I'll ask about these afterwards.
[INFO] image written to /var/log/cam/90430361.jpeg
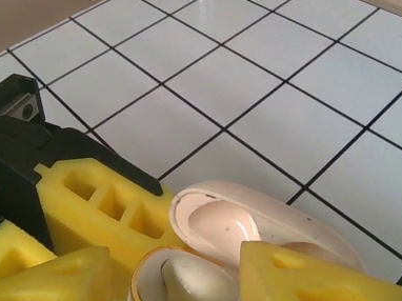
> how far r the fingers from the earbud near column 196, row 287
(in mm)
Around 11 mm.
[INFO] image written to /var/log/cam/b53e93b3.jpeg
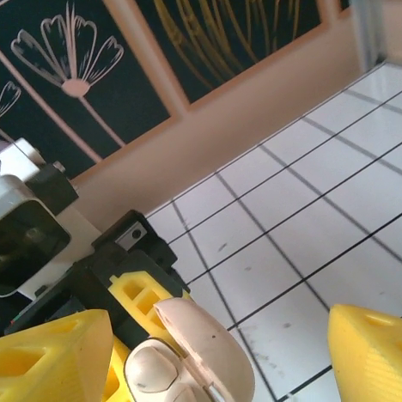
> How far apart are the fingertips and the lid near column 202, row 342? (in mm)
Around 26 mm.
